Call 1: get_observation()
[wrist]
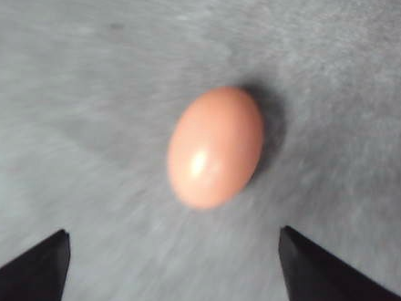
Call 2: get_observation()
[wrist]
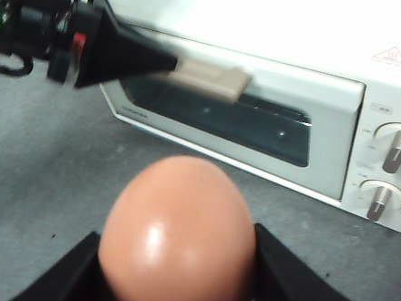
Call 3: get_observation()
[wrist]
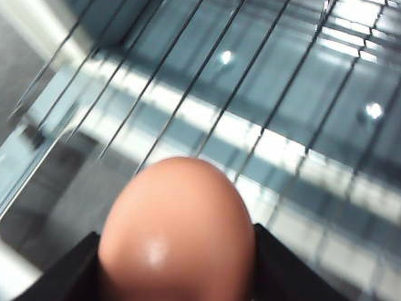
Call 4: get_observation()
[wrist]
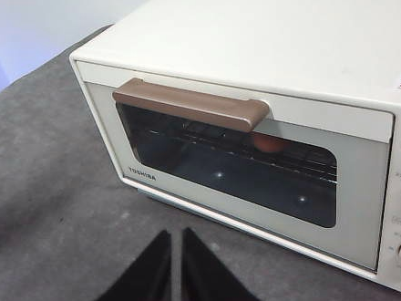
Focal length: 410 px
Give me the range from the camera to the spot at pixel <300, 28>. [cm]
34.8

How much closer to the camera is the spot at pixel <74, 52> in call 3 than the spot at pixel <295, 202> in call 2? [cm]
18.4

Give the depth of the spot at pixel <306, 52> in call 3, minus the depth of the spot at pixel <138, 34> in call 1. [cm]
4.1

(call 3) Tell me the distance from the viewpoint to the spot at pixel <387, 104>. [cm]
26.6

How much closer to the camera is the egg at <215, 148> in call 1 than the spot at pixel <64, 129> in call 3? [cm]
13.5

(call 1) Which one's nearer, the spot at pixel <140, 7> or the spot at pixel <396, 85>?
spot at pixel <396, 85>

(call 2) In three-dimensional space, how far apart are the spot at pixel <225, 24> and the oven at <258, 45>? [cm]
4.0

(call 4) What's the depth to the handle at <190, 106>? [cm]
31.0

